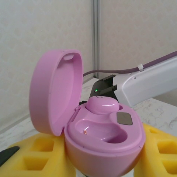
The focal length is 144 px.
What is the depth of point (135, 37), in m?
0.741
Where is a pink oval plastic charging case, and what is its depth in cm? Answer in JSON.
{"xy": [101, 147], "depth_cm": 5.4}
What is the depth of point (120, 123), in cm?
7.5
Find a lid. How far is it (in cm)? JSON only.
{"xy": [54, 92], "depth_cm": 7.7}
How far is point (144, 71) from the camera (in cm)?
25.3
